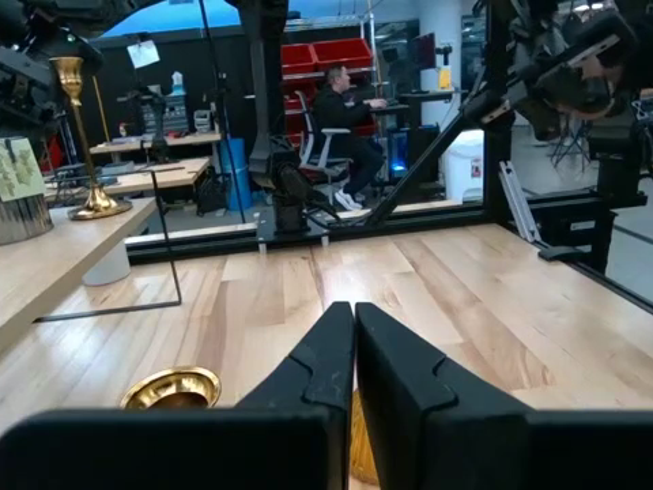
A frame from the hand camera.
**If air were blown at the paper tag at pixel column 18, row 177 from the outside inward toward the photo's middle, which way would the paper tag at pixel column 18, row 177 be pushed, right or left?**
Right.

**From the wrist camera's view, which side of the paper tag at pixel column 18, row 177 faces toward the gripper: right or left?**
Right.

